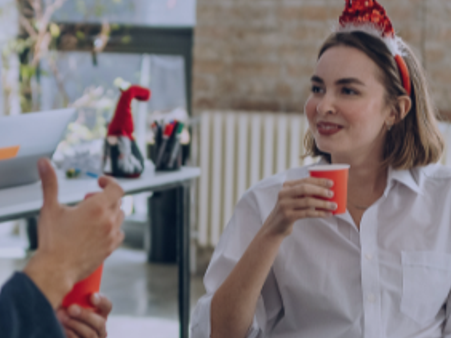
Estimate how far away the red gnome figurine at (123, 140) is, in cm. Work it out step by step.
Opposite edges: (130, 85), (122, 177)
Real size ~ 27.8 cm
Apparent size = sqrt((130 - 122)**2 + (177 - 85)**2) = 92 px
Focal length ~ 1080 px
Distance from the camera = focal length * real size / apparent size = 1080 * 27.8 / 92 = 326.3 cm
